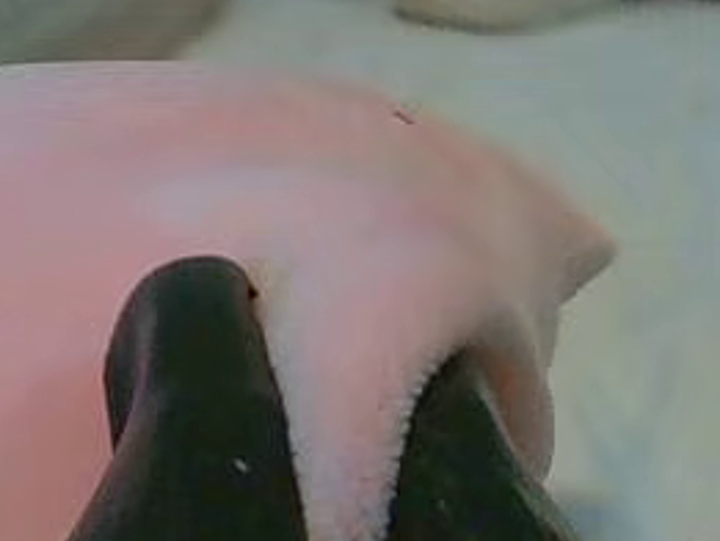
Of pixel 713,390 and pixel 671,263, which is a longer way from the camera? pixel 671,263
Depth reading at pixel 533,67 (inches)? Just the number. 39.8
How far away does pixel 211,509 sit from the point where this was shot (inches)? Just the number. 2.5
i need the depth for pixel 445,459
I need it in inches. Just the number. 2.7
